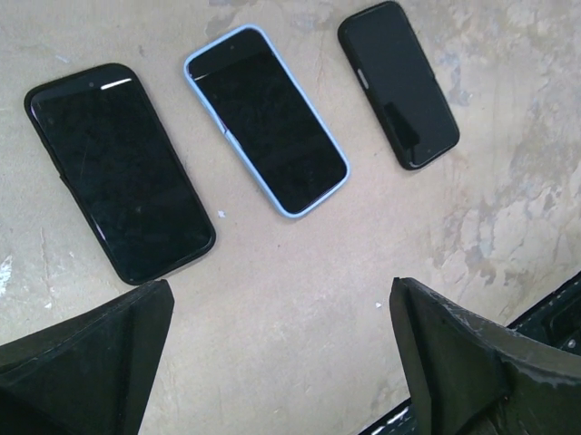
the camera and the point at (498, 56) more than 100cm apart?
no
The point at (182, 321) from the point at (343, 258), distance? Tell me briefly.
The point at (343, 258) lies at a distance from the point at (182, 321) of about 14.4cm.
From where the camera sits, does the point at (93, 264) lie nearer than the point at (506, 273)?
yes
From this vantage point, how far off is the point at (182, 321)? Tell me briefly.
Measured from the camera, the point at (182, 321) is 29.9cm away.
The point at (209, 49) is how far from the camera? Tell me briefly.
Measured from the camera, the point at (209, 49) is 30.1cm away.
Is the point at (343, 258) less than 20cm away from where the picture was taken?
no
